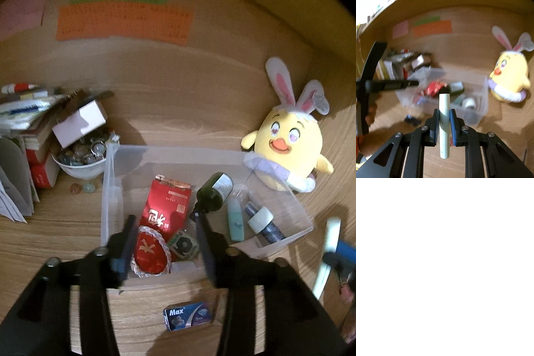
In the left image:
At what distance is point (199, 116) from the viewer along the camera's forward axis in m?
0.32

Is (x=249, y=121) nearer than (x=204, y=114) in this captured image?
No

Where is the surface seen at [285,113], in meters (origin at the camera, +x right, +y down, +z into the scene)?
(0.212, -0.126, 0.265)

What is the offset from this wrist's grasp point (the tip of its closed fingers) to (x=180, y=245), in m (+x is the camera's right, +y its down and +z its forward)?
(0.012, 0.043, 0.054)

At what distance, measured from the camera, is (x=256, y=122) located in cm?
36.0

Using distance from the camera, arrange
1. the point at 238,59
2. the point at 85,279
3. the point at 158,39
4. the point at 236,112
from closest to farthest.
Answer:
the point at 85,279 < the point at 158,39 < the point at 238,59 < the point at 236,112

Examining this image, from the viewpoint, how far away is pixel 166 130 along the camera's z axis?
31.6cm

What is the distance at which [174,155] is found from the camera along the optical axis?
0.23 metres

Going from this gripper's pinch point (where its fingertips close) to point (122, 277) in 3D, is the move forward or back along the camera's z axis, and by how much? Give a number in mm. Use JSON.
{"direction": "back", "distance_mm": 62}

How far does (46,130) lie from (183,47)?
0.787 ft

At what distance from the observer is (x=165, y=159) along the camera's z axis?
0.23 metres

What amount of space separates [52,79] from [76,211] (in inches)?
8.44

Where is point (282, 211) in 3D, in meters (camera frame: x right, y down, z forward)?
(0.171, 0.054, 0.233)

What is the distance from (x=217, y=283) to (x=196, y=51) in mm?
301

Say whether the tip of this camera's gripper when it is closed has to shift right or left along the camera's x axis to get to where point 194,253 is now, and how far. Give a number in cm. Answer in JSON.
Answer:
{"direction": "right", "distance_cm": 2.8}

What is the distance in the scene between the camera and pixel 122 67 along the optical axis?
8.28 inches

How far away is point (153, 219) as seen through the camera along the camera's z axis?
207 millimetres

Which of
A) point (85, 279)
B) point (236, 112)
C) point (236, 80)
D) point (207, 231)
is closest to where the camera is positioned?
point (85, 279)

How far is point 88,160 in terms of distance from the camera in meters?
0.20

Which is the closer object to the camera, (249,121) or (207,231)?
(207,231)

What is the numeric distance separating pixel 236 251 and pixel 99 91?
0.917 feet

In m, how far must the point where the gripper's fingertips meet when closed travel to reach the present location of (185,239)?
0.07

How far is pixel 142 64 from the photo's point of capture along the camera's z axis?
0.713 ft

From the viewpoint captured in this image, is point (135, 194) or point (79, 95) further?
point (135, 194)

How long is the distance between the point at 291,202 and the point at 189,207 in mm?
163

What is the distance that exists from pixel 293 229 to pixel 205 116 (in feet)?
0.85

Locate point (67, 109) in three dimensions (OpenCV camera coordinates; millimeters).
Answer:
(-133, -84, 159)
